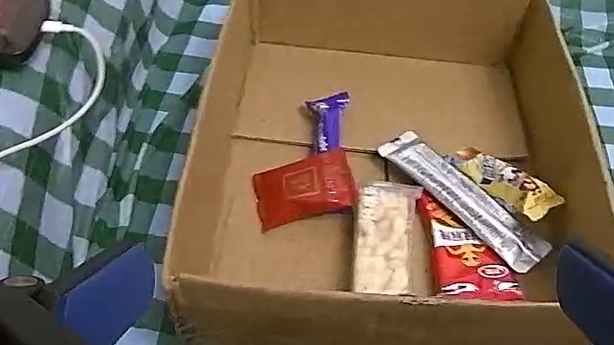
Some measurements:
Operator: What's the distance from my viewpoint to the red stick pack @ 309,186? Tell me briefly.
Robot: Looks like 46.9 centimetres.
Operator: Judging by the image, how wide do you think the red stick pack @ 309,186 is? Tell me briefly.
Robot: I'd estimate 4.5 centimetres.
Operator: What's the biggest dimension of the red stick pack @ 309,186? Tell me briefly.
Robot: Somewhere around 7.8 centimetres.
